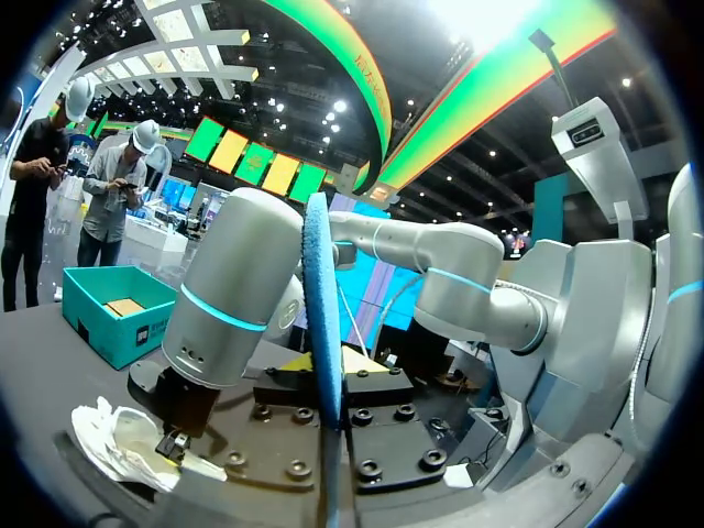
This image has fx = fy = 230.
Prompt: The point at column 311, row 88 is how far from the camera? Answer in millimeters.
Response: roughly 3963 mm

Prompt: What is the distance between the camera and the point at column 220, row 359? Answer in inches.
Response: roughly 6.8 in

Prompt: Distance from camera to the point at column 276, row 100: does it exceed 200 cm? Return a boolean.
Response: true

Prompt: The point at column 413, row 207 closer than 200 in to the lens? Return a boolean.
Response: false

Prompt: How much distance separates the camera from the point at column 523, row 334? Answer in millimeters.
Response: roughly 328 mm

